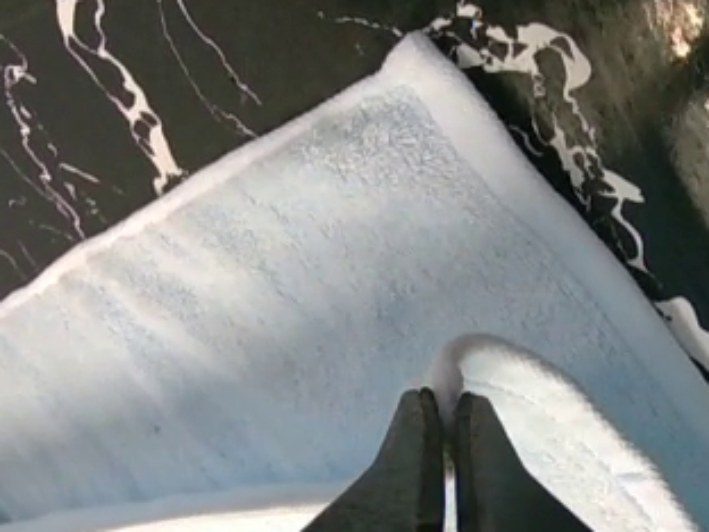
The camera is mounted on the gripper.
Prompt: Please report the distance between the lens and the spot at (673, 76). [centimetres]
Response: It's 16.4cm away.

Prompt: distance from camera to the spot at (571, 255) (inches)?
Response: Its depth is about 8.0in.

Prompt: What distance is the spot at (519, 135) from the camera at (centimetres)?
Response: Around 19.5cm.

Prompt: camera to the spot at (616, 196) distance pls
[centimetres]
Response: About 18.8cm.

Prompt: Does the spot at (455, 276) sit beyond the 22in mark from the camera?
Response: nope

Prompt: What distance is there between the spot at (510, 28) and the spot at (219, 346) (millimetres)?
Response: That's roughly 174mm.

